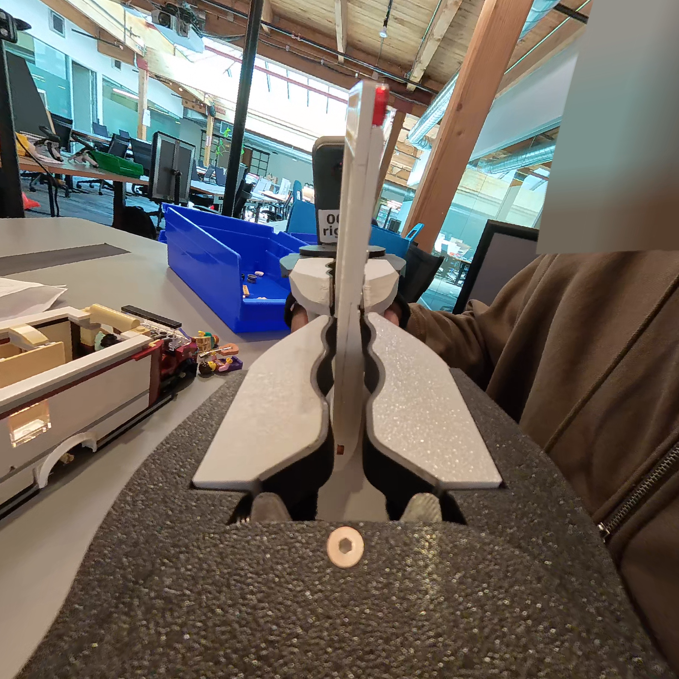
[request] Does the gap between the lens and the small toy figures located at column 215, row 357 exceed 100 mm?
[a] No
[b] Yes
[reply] b
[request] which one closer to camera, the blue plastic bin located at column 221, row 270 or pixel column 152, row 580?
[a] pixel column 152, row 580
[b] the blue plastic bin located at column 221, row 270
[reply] a
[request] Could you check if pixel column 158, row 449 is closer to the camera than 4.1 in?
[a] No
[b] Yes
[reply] b
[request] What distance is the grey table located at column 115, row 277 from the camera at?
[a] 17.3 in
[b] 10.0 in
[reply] a
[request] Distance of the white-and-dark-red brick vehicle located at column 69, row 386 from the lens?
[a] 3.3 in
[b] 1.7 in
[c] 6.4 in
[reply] c
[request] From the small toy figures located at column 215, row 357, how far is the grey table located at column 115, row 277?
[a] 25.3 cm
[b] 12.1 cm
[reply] a
